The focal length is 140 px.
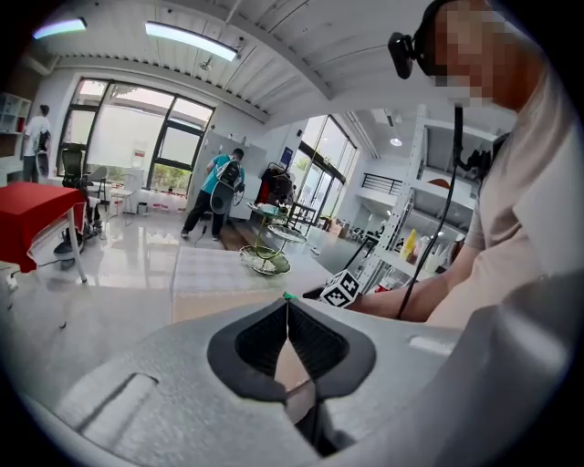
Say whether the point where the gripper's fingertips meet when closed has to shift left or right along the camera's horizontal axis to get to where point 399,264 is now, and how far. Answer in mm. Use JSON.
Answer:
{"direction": "right", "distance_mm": 559}

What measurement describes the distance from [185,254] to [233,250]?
5.219 ft

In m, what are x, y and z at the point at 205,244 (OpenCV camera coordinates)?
(-1.327, 0.204, 2.007)

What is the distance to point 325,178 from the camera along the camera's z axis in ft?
17.408

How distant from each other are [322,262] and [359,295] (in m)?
2.204

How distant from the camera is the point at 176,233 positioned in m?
1.929

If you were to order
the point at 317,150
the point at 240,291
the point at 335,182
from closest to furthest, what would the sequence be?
the point at 240,291 < the point at 317,150 < the point at 335,182

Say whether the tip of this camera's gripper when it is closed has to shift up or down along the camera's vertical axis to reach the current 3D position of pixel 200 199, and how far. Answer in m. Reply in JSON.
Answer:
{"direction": "up", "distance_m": 0.564}

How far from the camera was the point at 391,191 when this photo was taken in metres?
5.049

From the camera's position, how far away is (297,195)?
4760 mm

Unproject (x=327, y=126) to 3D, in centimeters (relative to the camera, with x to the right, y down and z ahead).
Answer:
(138.5, -387.2, 423.6)

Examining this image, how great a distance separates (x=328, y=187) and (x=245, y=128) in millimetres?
3967

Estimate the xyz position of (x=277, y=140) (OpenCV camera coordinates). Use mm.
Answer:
(-299, -2450, 3270)

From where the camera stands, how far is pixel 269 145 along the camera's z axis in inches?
126.49

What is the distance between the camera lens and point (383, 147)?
5.011 meters

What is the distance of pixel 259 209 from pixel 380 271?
1175 mm

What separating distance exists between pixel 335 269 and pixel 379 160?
6126mm

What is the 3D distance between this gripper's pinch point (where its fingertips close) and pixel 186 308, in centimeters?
35.4

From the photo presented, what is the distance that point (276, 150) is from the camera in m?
3.354

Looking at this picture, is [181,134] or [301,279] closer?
[301,279]

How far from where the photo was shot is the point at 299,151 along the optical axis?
4.116 m

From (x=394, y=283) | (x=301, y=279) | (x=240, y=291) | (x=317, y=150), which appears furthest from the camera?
(x=317, y=150)

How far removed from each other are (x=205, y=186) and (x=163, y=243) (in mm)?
1053

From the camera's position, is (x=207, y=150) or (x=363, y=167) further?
(x=363, y=167)

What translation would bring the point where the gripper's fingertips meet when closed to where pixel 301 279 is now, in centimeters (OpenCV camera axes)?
(5.2, 17.5, 53.3)

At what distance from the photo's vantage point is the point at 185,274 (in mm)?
392

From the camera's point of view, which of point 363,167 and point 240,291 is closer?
point 240,291
